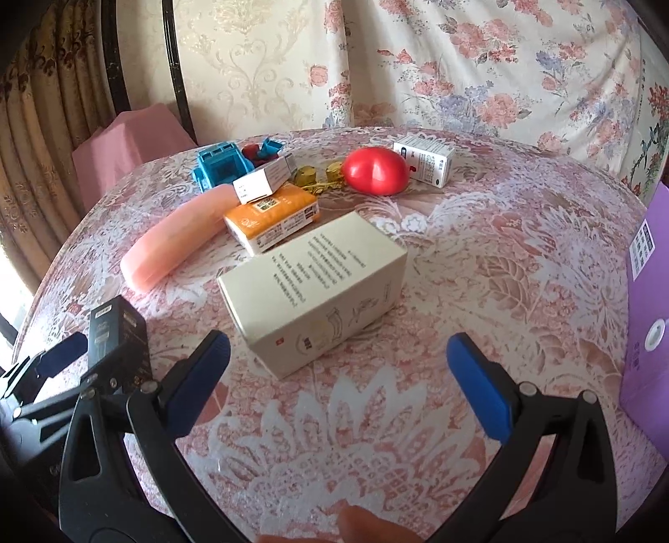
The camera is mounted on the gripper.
Viewed in portrait after an anticlockwise quarter-turn, does the floral cloth at (517,253) lie toward the bottom or top?
1. bottom
2. top
2. top
What sign is the floral cloth at (517,253)'s horizontal offset from centre if leftward counts as positive, positive or negative?
1. positive
2. negative
2. negative
